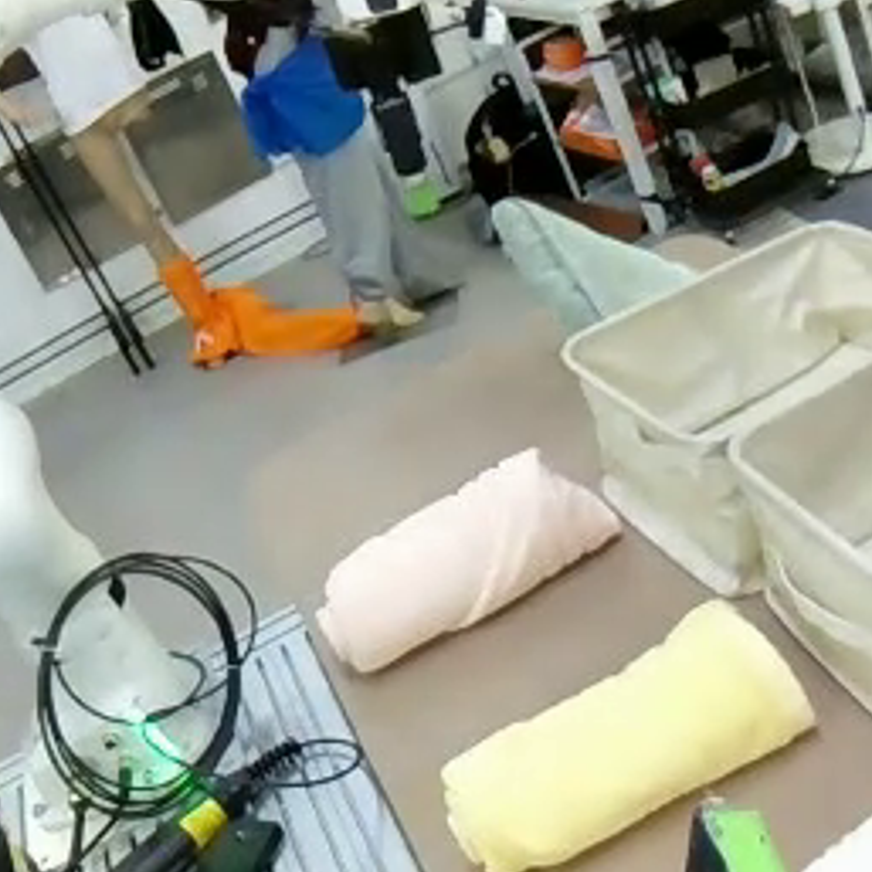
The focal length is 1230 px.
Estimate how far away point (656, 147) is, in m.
3.557
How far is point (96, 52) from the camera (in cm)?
374.5
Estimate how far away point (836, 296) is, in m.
1.000
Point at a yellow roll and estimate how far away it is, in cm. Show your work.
Position in the image: (714, 697)
Opposite edges: (460, 844), (780, 652)
Size in the image = √((780 − 460)² + (844 − 652)²) = 373 px
Physical size ≈ 22.1 cm
Distance = focal length × physical size ÷ size in the image = 1230 × 22.1 ÷ 373 = 72.9 cm
